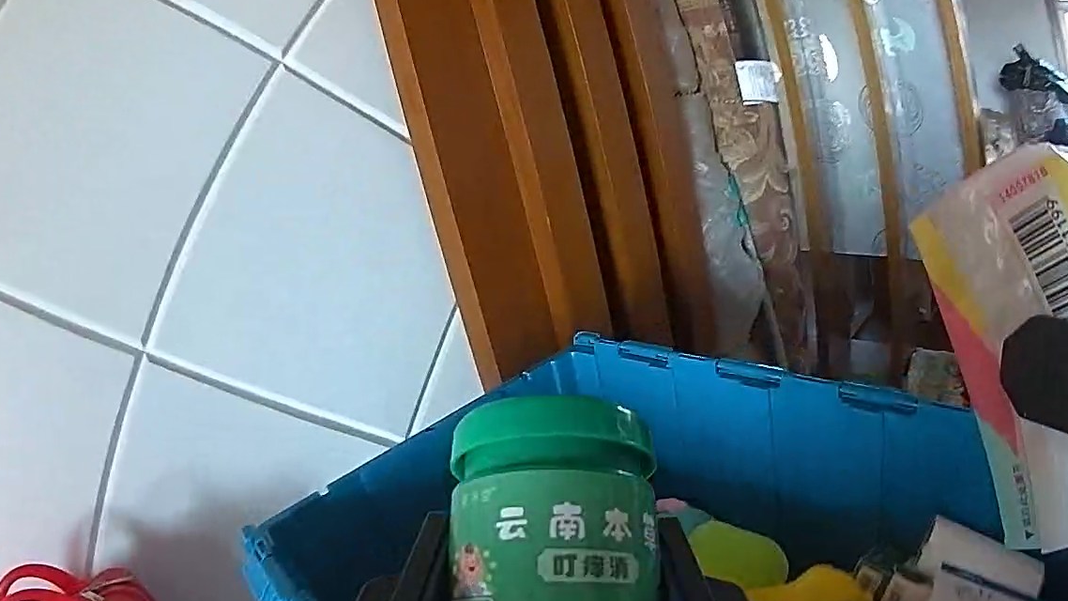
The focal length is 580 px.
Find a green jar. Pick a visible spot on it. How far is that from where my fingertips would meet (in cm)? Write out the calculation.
Where the fingertips would meet: at (545, 533), depth ≈ 13.1 cm
Green jar: at (551, 504), depth ≈ 9.2 cm
Ahead = object depth - fingertip depth = 9.2 - 13.1 = -3.9 cm
Right of the fingertips ≈ 0.1 cm
Down from the fingertips ≈ -1.5 cm
Total distance = √(ahead² + right² + down²) = √((-3.9)² + 0.1² + (-1.5)²) = 4.2 cm
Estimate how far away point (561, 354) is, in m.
0.614
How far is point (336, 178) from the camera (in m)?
0.715
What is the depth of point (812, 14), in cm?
104.8
